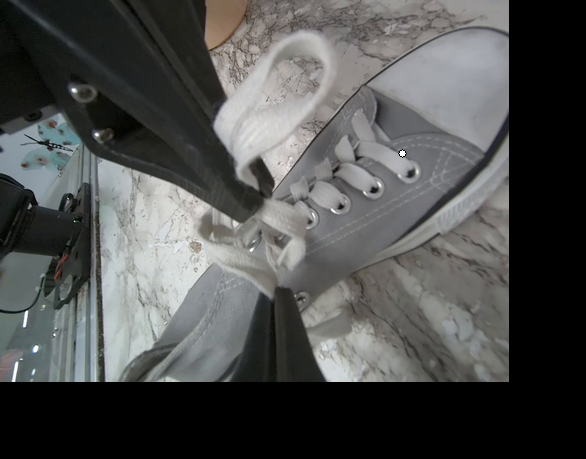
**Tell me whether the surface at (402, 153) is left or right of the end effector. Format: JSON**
{"estimate": "right"}

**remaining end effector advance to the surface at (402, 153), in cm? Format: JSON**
{"estimate_cm": 3.6}

